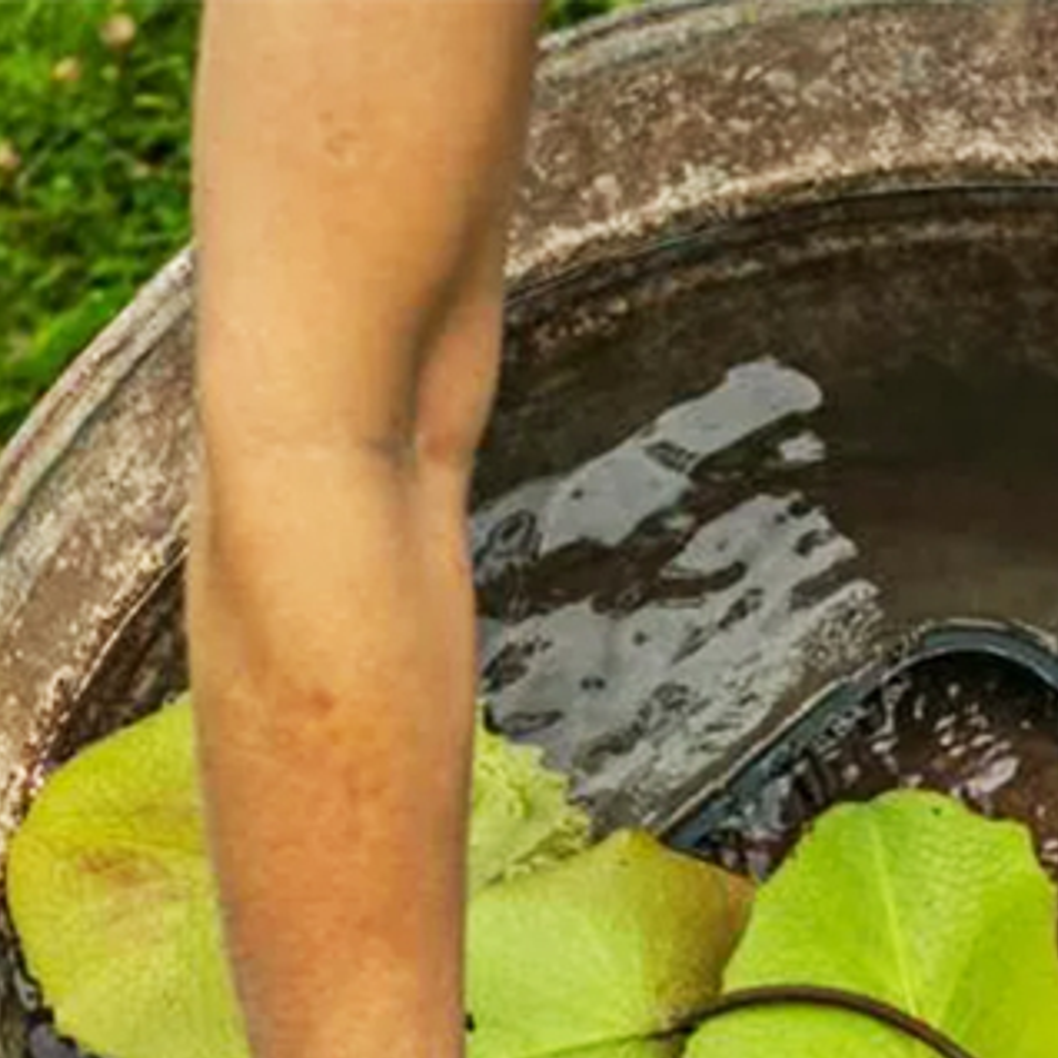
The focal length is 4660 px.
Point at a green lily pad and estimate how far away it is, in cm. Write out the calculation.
Location: (168, 913)
Edges: (21, 953), (560, 793)
Span in the image = √((560 − 21)² + (953 − 793)²) = 562 px
True span ≈ 17.0 cm
Depth = focal length × true span / span in the image = 4660 × 17.0 / 562 = 141.0 cm
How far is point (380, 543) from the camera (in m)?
1.106
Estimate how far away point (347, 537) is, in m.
1.099
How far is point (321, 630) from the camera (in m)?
1.102
